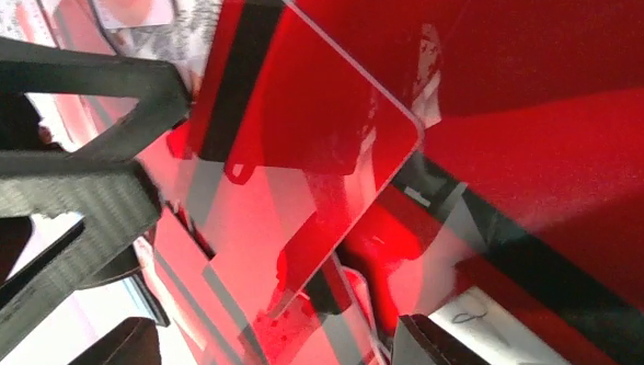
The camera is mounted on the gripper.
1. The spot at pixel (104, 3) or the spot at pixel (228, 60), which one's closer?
the spot at pixel (228, 60)
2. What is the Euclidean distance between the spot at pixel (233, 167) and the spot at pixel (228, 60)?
3.3 centimetres
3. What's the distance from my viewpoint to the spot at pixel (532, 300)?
8.2 centimetres
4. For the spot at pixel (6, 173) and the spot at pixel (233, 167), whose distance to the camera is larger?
the spot at pixel (233, 167)
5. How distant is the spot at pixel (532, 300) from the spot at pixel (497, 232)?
1.3 centimetres
